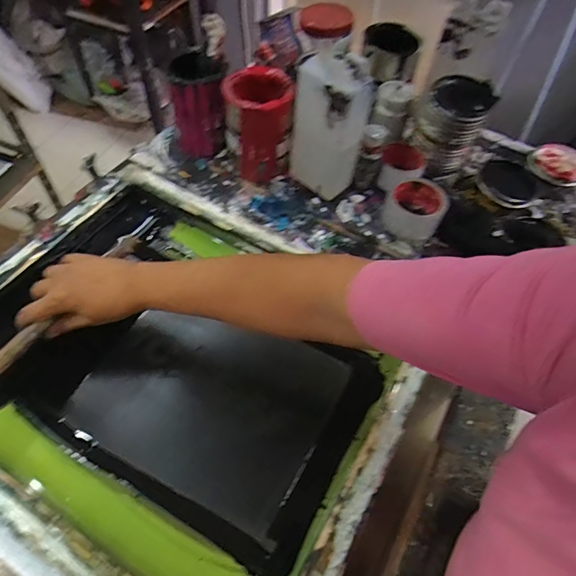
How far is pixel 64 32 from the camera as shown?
1911 millimetres

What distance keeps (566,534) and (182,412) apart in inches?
16.22

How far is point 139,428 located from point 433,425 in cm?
45.8

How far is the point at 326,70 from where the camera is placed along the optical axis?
55.7 centimetres

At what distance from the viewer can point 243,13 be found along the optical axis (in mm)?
1982

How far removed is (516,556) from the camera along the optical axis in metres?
0.268

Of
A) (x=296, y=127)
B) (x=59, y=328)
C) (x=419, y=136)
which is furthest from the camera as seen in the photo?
(x=419, y=136)

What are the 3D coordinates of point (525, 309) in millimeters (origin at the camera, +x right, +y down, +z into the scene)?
(144, 13, 247)

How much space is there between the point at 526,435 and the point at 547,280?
0.113m

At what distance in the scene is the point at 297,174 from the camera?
2.349ft

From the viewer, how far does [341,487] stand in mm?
435

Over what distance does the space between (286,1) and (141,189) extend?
6.118 feet

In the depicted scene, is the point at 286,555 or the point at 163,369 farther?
the point at 163,369

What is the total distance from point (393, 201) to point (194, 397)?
0.423 meters

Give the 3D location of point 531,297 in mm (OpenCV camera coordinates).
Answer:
(146, 5, 243)

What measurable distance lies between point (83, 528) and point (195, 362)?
0.689ft

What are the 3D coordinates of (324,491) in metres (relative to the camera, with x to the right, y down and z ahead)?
(0.042, 0.235, 0.468)

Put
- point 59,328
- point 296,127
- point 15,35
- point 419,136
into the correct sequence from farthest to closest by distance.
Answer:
1. point 15,35
2. point 419,136
3. point 296,127
4. point 59,328

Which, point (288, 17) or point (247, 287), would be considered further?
point (288, 17)

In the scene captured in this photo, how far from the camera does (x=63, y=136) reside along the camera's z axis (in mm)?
2034

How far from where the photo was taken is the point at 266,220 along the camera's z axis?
2.274 feet

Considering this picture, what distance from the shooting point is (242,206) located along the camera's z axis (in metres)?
0.707

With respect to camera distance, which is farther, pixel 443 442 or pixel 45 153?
pixel 45 153
